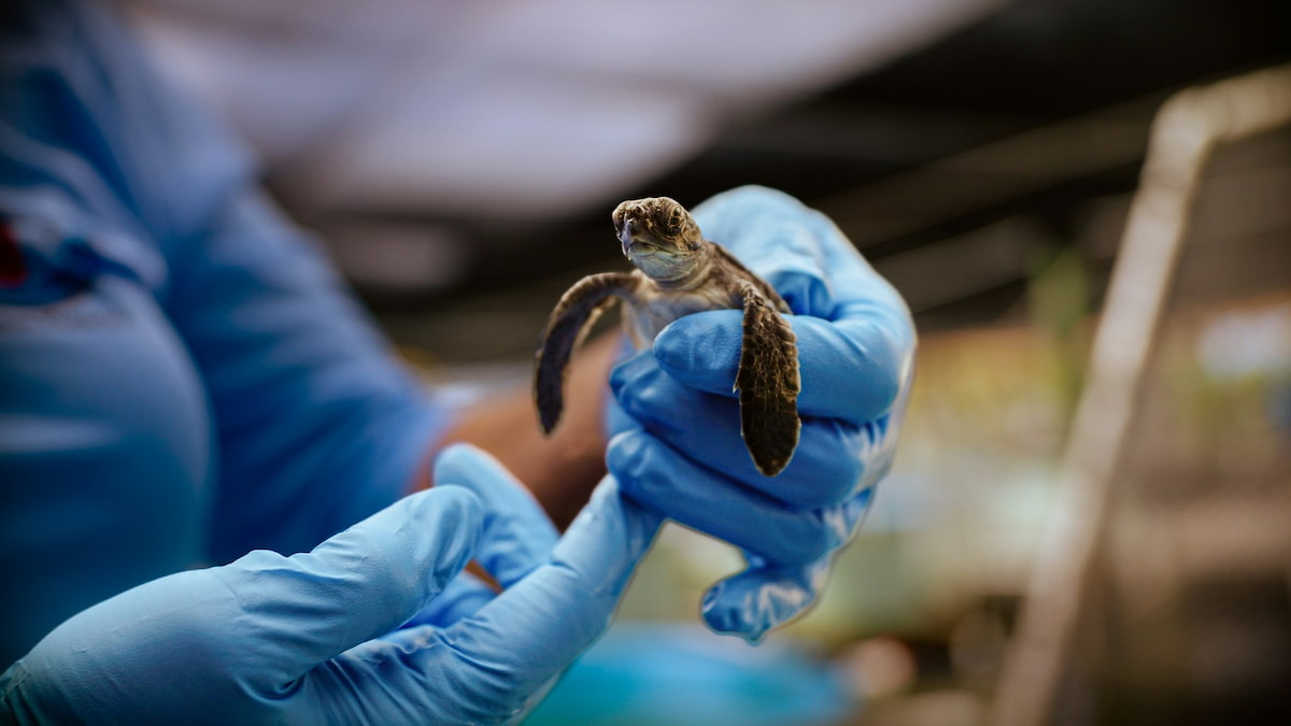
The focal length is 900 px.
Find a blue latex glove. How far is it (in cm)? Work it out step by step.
Location: (828, 409)
Endpoints: (728, 629), (806, 207)
Size in pixels = √((806 − 728)² + (629 − 207)²) = 429 px
Actual size ≈ 11.0 cm
Depth = focal length × actual size ÷ size in pixels = 900 × 11.0 ÷ 429 = 23.1 cm
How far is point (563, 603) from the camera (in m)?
0.215
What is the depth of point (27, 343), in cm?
28.7
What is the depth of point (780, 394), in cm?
19.3
